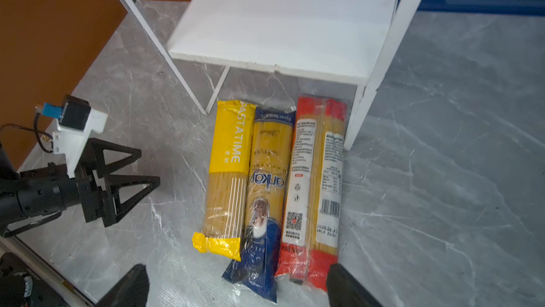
required lateral move for the blue-and-yellow ankara pasta package at 252,271 ... right
the blue-and-yellow ankara pasta package at 252,271 ahead of fingertips along the gripper's pointing direction (cm) ... 13.6
